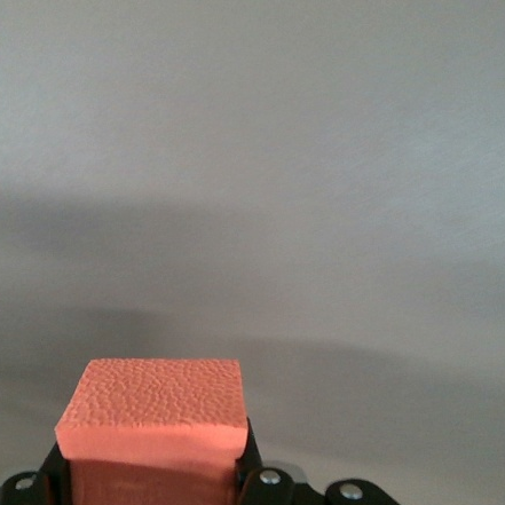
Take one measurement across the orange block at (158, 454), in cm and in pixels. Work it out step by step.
Real span ≈ 5.2 cm
Edges: (63, 454), (241, 454)
Apparent span = 241 − 63 = 178 px
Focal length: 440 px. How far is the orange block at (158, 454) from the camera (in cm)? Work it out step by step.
Distance from the camera = focal length × real span / apparent span = 440 × 5.2 / 178 = 12.9 cm
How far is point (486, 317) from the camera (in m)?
0.239
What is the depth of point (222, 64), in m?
0.243
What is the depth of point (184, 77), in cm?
24.8
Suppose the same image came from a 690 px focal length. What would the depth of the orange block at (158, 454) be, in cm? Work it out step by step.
Distance from the camera = focal length × real span / apparent span = 690 × 5.2 / 178 = 20.2 cm
